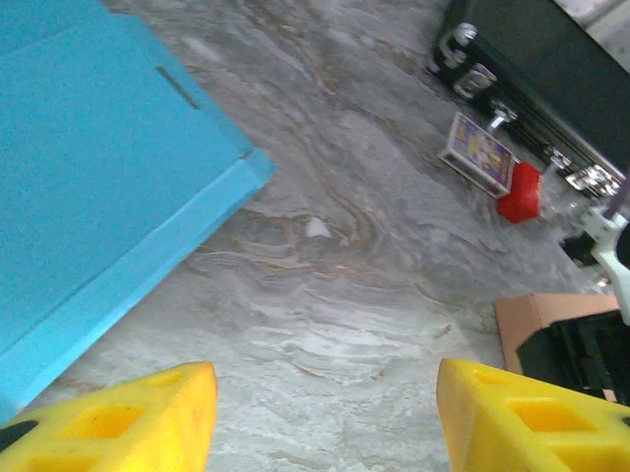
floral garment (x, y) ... Not in this picture.
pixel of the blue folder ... x=90, y=167
